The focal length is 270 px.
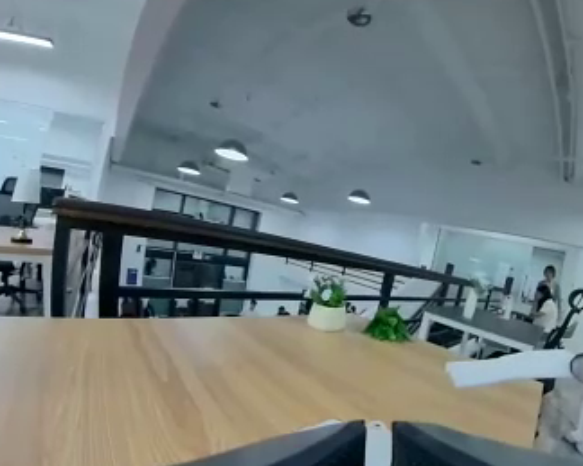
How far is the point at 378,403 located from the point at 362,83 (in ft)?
13.843

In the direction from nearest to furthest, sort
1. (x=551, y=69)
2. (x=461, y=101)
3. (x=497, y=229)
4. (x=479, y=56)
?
(x=551, y=69) < (x=479, y=56) < (x=461, y=101) < (x=497, y=229)

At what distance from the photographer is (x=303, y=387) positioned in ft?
1.472

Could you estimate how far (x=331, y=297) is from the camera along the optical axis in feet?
2.678

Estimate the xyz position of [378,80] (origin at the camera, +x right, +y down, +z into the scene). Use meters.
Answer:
(1.083, -2.172, 3.539)

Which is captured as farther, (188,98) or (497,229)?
(188,98)

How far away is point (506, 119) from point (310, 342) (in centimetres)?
434.3

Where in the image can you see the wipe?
(501,367)

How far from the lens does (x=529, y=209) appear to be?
12.597 feet

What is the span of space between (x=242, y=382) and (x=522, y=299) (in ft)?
17.949

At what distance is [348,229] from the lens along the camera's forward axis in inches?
252.80

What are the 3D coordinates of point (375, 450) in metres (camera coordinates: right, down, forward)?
(0.061, 0.183, 0.176)

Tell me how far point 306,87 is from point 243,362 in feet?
14.488

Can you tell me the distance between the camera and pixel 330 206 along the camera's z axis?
6.796 metres

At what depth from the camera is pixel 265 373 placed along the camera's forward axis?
0.489 metres

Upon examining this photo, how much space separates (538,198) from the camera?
3.739 m

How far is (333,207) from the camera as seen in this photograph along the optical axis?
22.124ft

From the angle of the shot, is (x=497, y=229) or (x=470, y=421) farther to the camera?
(x=497, y=229)
